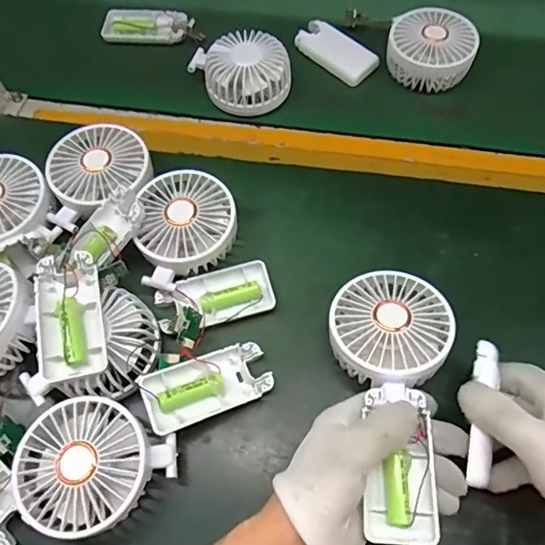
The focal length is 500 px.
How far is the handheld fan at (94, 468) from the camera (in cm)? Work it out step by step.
Endpoints: (11, 467), (176, 467)
Physical span ≈ 11.6 cm
Apparent span = 176 - 11 = 165 px
Depth = focal length * physical span / apparent span = 500 * 11.6 / 165 = 35.2 cm
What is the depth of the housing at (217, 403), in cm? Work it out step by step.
Endpoints: (147, 415), (272, 372)
Physical span ≈ 10.0 cm
Apparent span = sqrt((272 - 147)^2 + (415 - 372)^2) = 132 px
Depth = focal length * physical span / apparent span = 500 * 10.0 / 132 = 37.9 cm
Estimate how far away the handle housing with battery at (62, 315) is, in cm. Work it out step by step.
Endpoints: (53, 255), (67, 380)
Physical span ≈ 9.1 cm
Apparent span = sqrt((67 - 53)^2 + (380 - 255)^2) = 126 px
Depth = focal length * physical span / apparent span = 500 * 9.1 / 126 = 36.1 cm
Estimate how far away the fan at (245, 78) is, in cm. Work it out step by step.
Endpoints: (187, 69), (291, 69)
Physical span ≈ 10.7 cm
Apparent span = 291 - 187 = 104 px
Depth = focal length * physical span / apparent span = 500 * 10.7 / 104 = 51.4 cm
